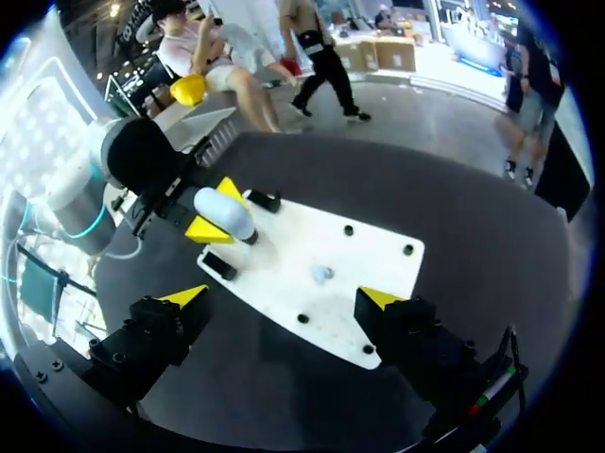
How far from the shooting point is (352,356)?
0.17m

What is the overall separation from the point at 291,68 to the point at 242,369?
3624 millimetres

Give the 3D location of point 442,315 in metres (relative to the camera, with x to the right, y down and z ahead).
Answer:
(0.168, 0.106, 0.154)

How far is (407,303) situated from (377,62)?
303.3 cm

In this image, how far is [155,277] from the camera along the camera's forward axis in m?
0.32

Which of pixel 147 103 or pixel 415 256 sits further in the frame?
pixel 147 103

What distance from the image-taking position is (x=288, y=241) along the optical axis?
26.9 cm

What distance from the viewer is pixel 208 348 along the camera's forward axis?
0.22m

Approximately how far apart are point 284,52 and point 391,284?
11.661 ft

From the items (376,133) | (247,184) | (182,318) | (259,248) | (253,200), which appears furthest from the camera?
(376,133)

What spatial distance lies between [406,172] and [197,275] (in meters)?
0.37

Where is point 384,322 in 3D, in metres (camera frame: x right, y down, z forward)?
(0.040, 0.044, 0.071)

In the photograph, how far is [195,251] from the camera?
318 mm

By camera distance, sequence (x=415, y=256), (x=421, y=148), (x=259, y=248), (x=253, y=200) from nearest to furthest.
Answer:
(x=415, y=256), (x=259, y=248), (x=253, y=200), (x=421, y=148)

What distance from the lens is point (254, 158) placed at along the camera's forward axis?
411 mm

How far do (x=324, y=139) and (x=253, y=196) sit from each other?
0.627 feet

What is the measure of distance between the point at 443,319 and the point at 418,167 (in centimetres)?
23.0

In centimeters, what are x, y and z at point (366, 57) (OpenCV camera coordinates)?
(100.9, -217.9, 185.8)

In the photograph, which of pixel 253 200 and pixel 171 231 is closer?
pixel 253 200

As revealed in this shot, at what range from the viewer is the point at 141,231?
162 millimetres

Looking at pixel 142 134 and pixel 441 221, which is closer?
pixel 142 134

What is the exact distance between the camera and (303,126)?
1770 mm

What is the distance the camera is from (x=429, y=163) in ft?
0.86
